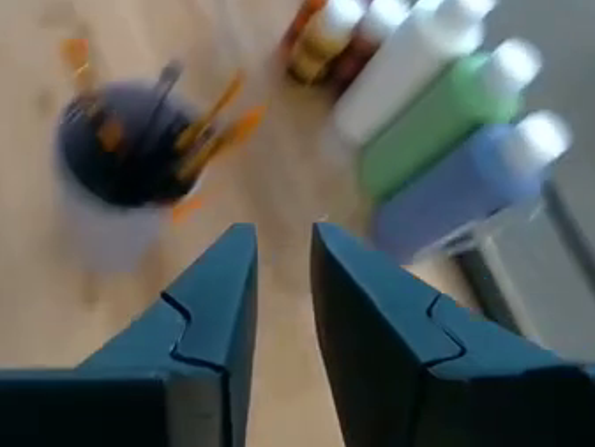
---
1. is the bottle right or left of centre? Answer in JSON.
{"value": "right"}
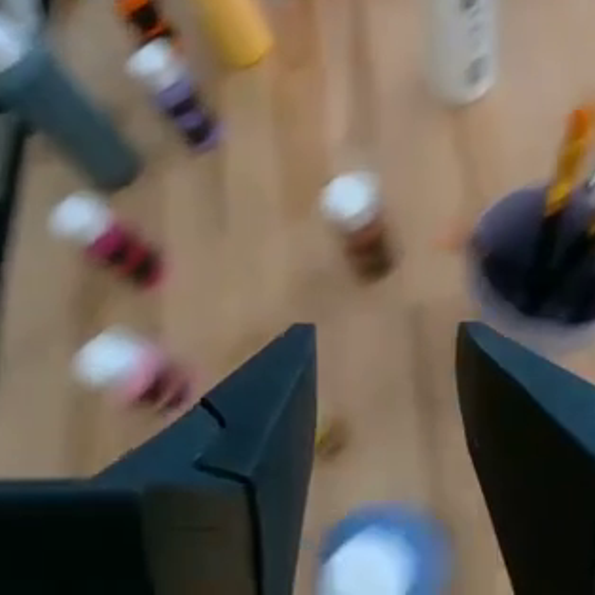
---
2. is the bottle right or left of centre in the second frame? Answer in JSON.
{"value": "right"}
